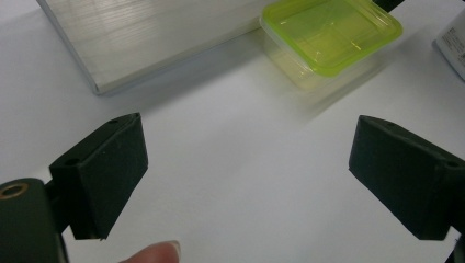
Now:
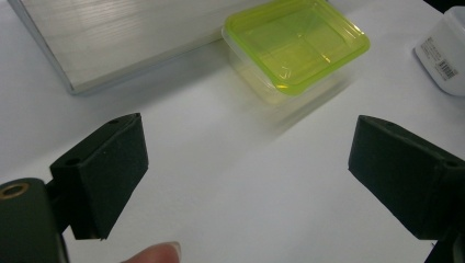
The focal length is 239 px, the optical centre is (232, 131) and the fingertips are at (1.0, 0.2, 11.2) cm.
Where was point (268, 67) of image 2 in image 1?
[305, 52]
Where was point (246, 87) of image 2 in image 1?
[279, 74]
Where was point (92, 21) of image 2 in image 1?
[113, 25]
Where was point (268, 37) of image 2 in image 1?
[301, 26]
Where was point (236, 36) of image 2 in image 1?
[273, 25]
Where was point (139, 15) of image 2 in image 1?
[158, 18]
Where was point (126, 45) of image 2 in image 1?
[146, 46]
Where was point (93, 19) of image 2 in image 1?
[114, 23]
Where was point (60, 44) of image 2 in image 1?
[85, 48]
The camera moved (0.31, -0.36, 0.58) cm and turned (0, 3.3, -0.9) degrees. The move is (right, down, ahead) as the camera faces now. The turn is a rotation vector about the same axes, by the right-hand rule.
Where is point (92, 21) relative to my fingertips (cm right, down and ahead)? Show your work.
In image 1: (113, 25)
Lens distortion: small
Without the rotation = (113, 25) rotated by (0, -3.3, 0.9) degrees = (97, 20)
Shift in x = 97 - 92 = 5 px, too small to triangulate
Estimated depth ~ 26.0 cm
Right of the camera ~ -15.4 cm
Down from the camera ~ -12.2 cm
Offset = (right, down, depth) - fingertips = (-15.4, -12.2, 26.0) - (1.0, 0.2, 11.2) = (-16.4, -12.4, 14.8) cm
Between the fingers? no
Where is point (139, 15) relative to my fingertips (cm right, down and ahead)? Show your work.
In image 1: (158, 18)
Lens distortion: small
Without the rotation = (158, 18) rotated by (0, -3.3, 0.9) degrees = (144, 14)
Shift in x = 144 - 139 = 5 px, too small to triangulate
Estimated depth ~ 27.7 cm
Right of the camera ~ -10.9 cm
Down from the camera ~ -13.6 cm
Offset = (right, down, depth) - fingertips = (-10.9, -13.6, 27.7) - (1.0, 0.2, 11.2) = (-11.9, -13.8, 16.5) cm
Between the fingers? no
